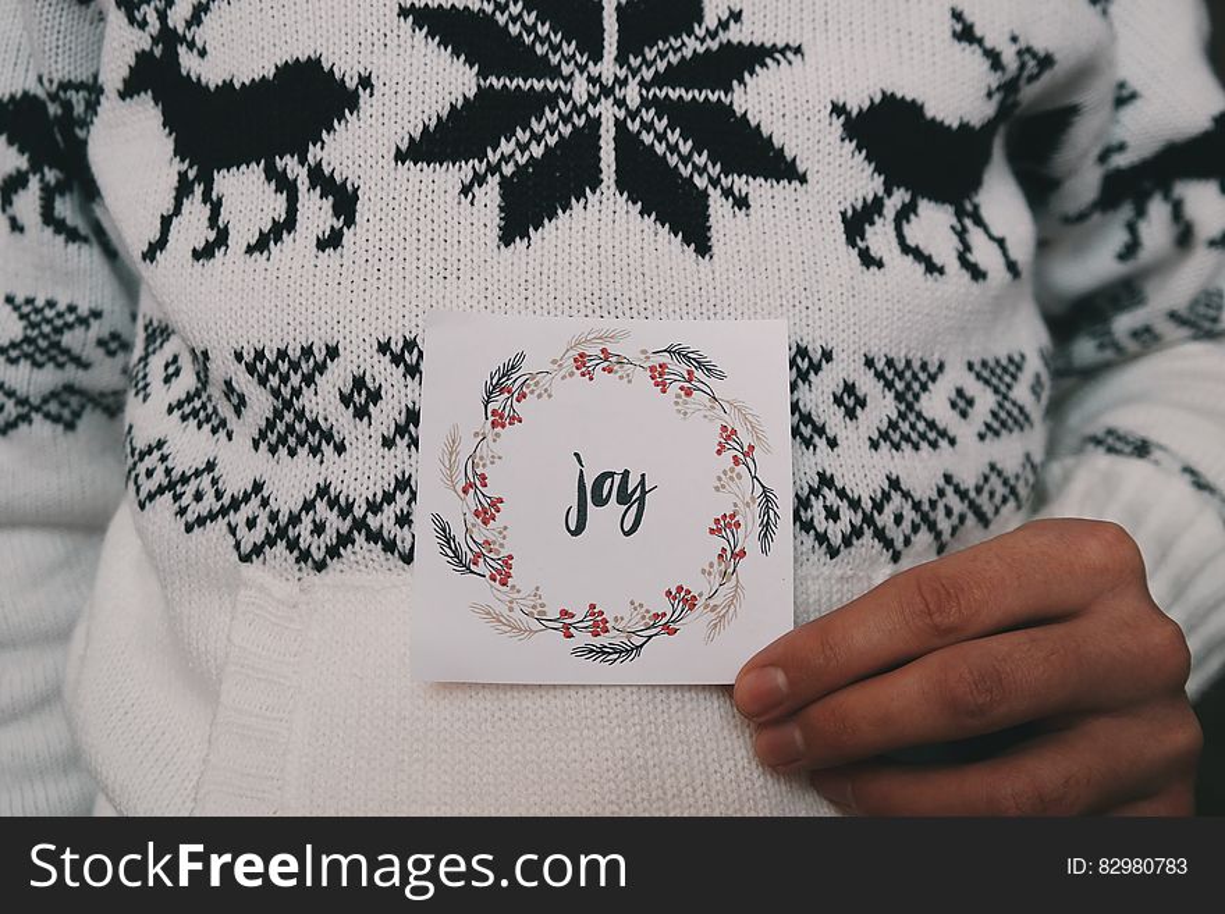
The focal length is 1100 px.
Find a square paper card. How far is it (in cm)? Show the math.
Pixel: (602, 500)
Edge pixels: (412, 600), (788, 399)
Apparent size = sqrt((788 - 412)^2 + (600 - 399)^2) = 426 px
Real size ≈ 11.6 cm
Distance = focal length * real size / apparent size = 1100 * 11.6 / 426 = 30.0 cm
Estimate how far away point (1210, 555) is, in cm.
39.1
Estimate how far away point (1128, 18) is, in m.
0.42
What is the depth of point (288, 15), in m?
0.32
